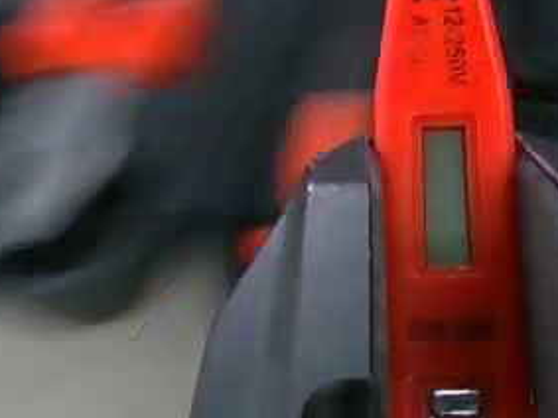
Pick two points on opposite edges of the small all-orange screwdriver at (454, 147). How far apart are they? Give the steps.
Actual size ≈ 1.6 cm
Opposite edges: (377, 149), (513, 146)
Size in pixels = √((513 - 377)² + (149 - 146)²) = 136 px
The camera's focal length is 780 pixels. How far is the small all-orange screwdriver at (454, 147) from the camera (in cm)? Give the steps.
Distance from the camera = focal length × actual size / size in pixels = 780 × 1.6 / 136 = 9.2 cm
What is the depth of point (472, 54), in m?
0.094
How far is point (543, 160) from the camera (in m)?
0.087
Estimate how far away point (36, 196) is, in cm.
17.5
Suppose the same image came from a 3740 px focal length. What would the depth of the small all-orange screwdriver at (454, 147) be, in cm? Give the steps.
Distance from the camera = focal length × actual size / size in pixels = 3740 × 1.6 / 136 = 44.0 cm
